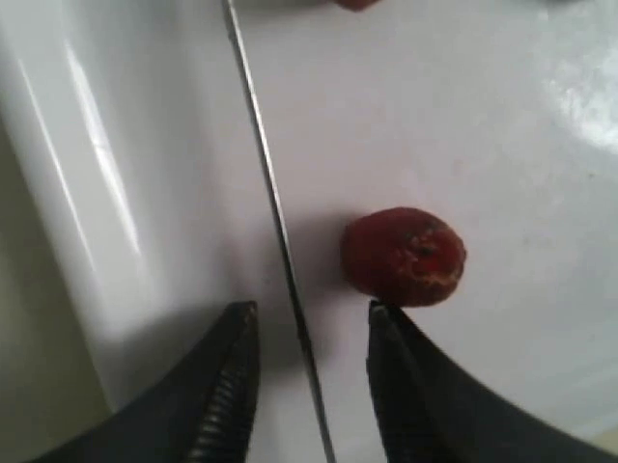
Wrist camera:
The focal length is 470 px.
Operator: Can you tell how much farther the camera is from the tray at (502, 126) than from the spot at (448, 401)? In m, please. Tell me briefly.
Robot: My estimate is 0.056 meters.
Operator: Camera distance of the spot at (133, 288)? In m, please. Tell me briefly.
Robot: The spot at (133, 288) sits about 0.112 meters away.
Operator: Compare the depth of the spot at (252, 231) and the spot at (415, 337); which is closer to the camera? Tell me briefly.
Robot: That's the spot at (415, 337).
Operator: For the spot at (543, 165) and the spot at (115, 83), whose distance to the camera is larger? Tell me briefly.
Robot: The spot at (543, 165) sits farther back.
Operator: How far away does the skewer at (272, 193) sit from the point where this was shot? In m, please. Tell me briefly.
Robot: The skewer at (272, 193) sits about 0.118 meters away.
Operator: Work out how far the spot at (505, 160) is from the camera's viewpoint. In m, please. Tell me briefly.
Robot: That's 0.133 meters.
